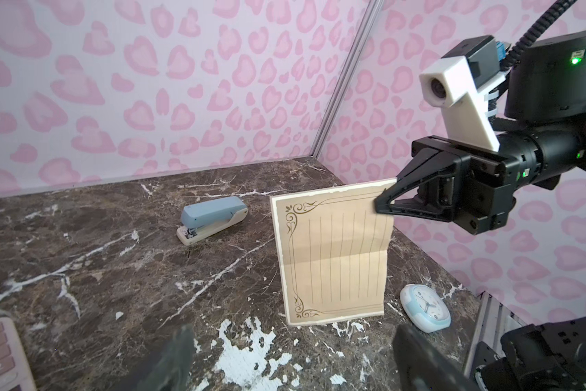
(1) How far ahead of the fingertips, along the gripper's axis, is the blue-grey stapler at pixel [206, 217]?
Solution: That'd be 12.9 in.
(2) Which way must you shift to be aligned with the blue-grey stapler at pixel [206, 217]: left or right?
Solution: For the blue-grey stapler at pixel [206, 217], it's left.
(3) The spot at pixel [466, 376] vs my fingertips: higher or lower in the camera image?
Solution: The spot at pixel [466, 376] is lower in the camera image.
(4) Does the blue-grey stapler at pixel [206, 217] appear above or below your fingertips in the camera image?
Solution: In the camera image, the blue-grey stapler at pixel [206, 217] is above the fingertips.
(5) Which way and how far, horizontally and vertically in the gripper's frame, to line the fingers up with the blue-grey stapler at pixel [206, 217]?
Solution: Move 6.3 in left and 5.2 in down.
